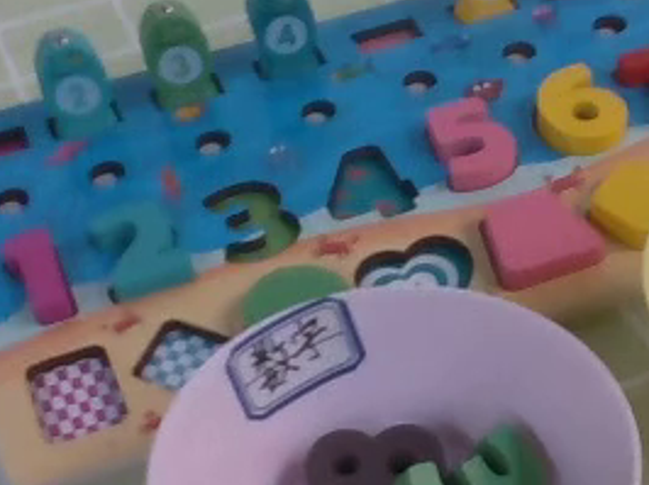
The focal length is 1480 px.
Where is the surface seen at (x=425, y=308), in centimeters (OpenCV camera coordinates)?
(2.7, 1.7, 39.6)

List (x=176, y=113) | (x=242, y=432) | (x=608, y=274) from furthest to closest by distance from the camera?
(x=176, y=113), (x=608, y=274), (x=242, y=432)

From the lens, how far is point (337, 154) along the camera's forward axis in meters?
0.511

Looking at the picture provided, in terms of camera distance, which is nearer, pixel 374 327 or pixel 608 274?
pixel 374 327

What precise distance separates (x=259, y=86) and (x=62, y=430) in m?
0.166

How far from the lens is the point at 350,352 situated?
1.319 ft

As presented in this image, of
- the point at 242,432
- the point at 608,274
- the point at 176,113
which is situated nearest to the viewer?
the point at 242,432

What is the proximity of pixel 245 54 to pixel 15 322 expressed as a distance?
148 millimetres

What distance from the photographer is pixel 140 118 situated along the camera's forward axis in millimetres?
541

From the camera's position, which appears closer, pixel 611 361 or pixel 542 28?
pixel 611 361

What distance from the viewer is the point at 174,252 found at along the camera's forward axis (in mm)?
473

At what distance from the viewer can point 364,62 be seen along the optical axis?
1.804 feet

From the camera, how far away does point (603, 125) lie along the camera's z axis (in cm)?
49.3

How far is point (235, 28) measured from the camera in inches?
22.88

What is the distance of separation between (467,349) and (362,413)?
0.116 feet

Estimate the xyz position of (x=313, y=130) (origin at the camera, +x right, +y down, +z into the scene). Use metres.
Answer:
(-0.004, -0.039, 0.523)

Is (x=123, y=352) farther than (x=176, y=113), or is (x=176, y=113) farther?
(x=176, y=113)

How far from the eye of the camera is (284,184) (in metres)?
0.503

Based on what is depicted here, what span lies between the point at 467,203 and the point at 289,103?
0.287ft

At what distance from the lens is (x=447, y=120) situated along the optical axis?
1.662 ft

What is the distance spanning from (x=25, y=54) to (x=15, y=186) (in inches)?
3.29

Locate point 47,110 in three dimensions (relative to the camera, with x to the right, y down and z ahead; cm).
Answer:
(-9.8, -4.6, 55.0)

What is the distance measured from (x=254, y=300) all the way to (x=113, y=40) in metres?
0.170
